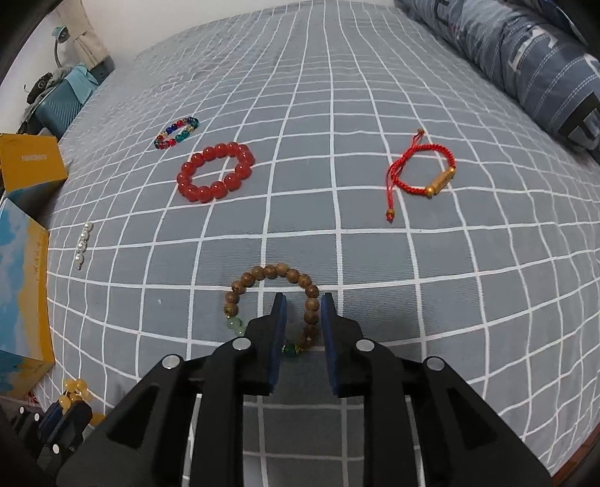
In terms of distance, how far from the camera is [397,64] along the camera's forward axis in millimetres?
312

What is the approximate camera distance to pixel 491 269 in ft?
0.424

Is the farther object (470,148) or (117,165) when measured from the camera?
(117,165)

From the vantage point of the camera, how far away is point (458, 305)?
12.4 centimetres

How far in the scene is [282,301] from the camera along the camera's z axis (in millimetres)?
111

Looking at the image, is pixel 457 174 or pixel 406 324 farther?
pixel 457 174

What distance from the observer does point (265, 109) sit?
0.245 meters

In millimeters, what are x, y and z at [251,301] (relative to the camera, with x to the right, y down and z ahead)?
(-35, 36, 140)

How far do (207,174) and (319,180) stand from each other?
108 mm

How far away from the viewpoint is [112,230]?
0.179 m

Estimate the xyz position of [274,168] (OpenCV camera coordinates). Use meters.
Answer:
(-0.027, -0.065, 0.189)

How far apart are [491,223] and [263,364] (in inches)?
7.46

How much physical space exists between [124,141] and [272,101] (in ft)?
0.885

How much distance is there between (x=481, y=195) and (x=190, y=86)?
0.514 meters

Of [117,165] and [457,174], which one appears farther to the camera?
[117,165]

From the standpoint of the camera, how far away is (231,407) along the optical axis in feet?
0.152

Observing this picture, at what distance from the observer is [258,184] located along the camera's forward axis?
0.597ft
